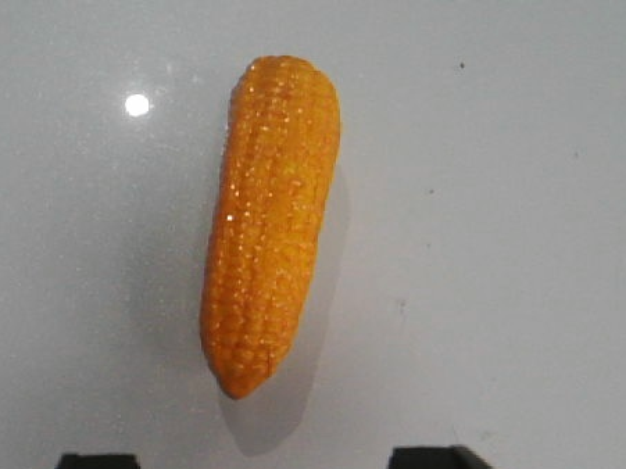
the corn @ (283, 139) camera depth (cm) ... 25.8
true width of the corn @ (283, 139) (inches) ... 1.5
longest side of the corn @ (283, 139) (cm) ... 13.4
